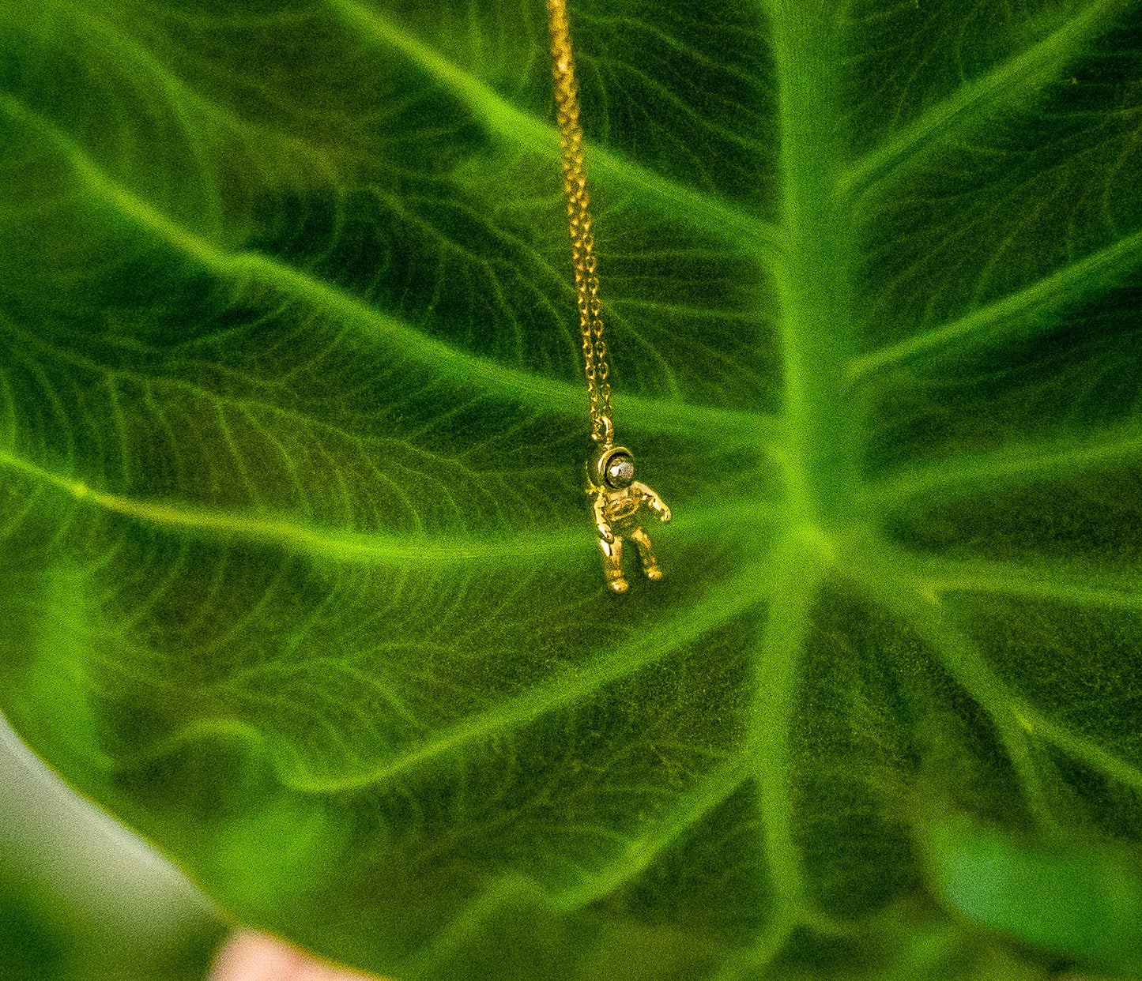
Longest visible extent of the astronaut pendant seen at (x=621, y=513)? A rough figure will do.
roughly 2 cm

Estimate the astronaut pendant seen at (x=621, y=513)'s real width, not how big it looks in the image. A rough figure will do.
roughly 1 cm

